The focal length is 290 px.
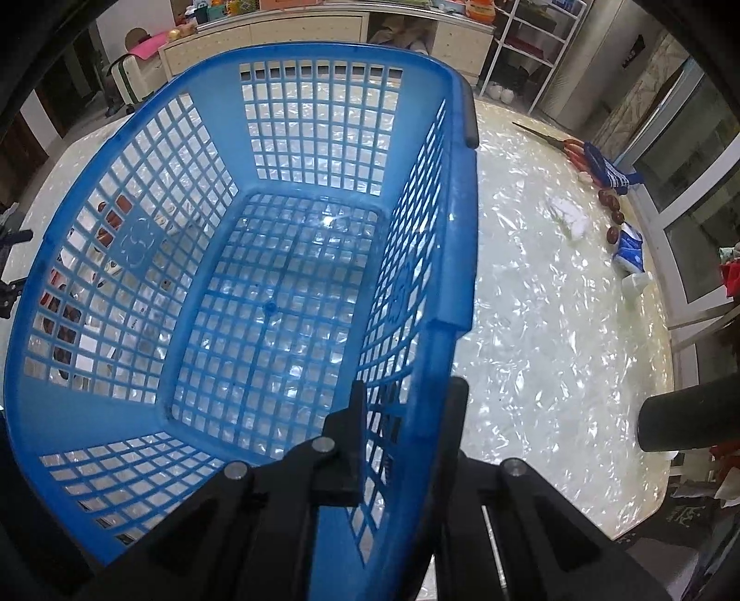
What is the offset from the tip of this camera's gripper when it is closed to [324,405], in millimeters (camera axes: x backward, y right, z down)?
(-53, -34, 24)

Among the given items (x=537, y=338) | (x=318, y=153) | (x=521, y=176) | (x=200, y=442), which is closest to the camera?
(x=200, y=442)

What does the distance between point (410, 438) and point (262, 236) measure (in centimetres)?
20.7

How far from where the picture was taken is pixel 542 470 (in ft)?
0.593

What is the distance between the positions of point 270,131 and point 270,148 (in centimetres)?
1.9

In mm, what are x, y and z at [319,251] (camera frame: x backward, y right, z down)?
(-215, -41, -50)

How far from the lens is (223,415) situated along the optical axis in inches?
6.80

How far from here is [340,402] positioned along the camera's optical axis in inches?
7.18

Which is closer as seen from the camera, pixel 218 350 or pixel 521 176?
pixel 218 350

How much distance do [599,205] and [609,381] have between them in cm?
24.9

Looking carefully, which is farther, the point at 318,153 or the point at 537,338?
the point at 537,338

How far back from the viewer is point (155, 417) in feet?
0.504

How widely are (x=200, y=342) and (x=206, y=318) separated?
0.019m

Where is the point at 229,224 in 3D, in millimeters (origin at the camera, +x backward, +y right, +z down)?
(-212, -123, -78)

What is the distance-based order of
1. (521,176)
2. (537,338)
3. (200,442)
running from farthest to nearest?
(521,176)
(537,338)
(200,442)

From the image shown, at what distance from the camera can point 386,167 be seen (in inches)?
6.98

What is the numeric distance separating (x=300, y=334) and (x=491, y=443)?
0.163 meters

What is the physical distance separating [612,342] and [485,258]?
17.8 centimetres

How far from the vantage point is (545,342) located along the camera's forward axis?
0.214 metres

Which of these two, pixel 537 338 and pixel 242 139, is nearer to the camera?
pixel 242 139

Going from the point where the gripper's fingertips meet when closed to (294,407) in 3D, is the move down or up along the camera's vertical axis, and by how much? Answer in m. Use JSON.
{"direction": "down", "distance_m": 0.026}

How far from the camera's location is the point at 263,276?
0.205 meters

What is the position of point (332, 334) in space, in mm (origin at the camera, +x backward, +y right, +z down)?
(-197, -28, 13)

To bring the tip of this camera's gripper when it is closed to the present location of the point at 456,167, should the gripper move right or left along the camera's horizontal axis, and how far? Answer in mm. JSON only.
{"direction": "right", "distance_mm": 22}

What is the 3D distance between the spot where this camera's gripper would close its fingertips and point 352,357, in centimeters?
6.4

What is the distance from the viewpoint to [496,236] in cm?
24.1

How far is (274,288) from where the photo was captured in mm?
203
